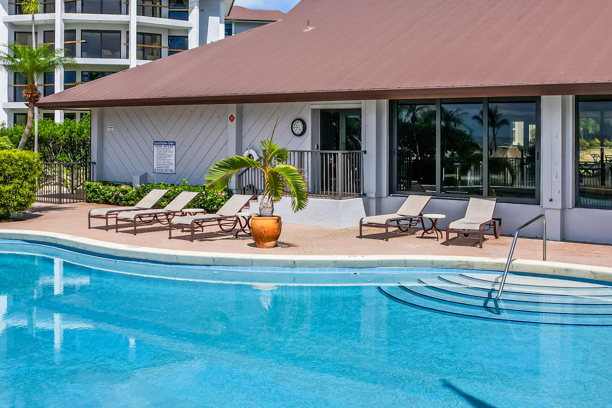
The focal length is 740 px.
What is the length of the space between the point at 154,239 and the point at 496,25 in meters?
9.33

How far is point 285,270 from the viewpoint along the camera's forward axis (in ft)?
42.0

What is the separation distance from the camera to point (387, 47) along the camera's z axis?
18.4 m

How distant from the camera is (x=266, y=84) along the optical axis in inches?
726

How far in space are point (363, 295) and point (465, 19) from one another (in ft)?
31.9

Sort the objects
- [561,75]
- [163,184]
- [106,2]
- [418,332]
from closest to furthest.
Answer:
[418,332] < [561,75] < [163,184] < [106,2]

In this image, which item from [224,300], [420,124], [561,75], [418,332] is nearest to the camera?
[418,332]

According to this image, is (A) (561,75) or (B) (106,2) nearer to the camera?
(A) (561,75)

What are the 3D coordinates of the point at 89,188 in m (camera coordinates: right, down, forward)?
(-6.62, -0.46, 22.46)

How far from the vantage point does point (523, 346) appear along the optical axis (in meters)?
8.66

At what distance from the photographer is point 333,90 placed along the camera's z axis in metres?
16.7

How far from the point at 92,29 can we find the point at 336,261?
3929 cm

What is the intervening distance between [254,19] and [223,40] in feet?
145

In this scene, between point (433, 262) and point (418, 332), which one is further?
point (433, 262)

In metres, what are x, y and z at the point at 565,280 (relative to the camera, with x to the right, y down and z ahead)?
(4.06, 1.20, 11.58)

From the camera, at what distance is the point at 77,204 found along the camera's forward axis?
22329 millimetres

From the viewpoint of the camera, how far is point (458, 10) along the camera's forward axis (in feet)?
62.8

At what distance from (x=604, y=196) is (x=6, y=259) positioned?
11.9 metres

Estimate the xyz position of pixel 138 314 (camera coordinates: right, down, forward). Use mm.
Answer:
(-2367, 1560, 10336)

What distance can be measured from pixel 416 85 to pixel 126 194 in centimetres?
962

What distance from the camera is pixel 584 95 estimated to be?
582 inches

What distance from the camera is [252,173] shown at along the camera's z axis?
19986 mm

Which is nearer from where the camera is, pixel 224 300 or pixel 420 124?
pixel 224 300
